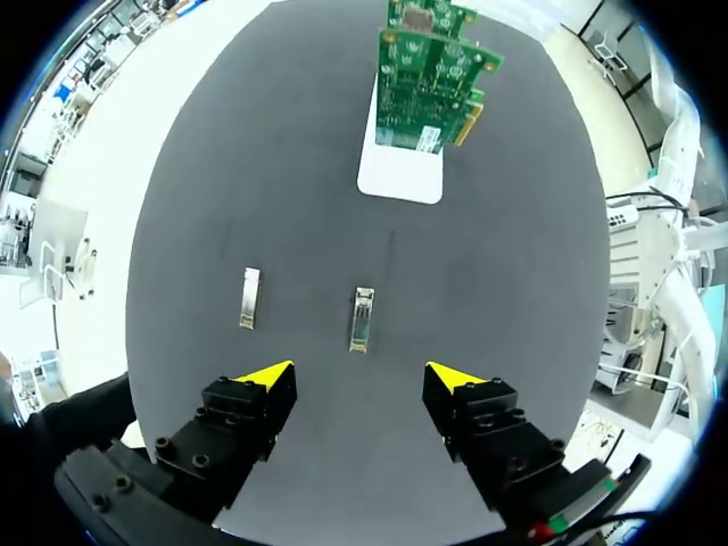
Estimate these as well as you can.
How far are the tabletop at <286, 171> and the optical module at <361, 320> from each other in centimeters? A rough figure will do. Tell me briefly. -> It comes to 17 cm.
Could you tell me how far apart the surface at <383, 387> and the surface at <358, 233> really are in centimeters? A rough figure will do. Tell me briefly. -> approx 14 cm
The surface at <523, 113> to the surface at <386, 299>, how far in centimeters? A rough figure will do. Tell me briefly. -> Best guess: 33 cm.
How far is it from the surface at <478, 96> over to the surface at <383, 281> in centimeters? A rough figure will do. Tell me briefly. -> Around 17 cm, point to point.
